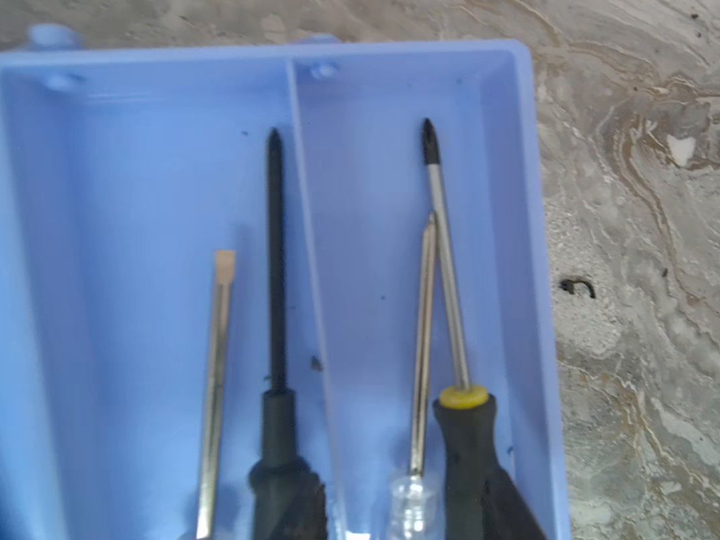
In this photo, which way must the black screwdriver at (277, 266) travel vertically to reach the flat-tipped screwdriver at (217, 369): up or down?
down

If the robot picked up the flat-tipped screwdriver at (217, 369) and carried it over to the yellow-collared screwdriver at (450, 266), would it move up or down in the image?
up

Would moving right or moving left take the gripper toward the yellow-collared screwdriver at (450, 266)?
right

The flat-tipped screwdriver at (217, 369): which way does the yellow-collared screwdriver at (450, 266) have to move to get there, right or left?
left

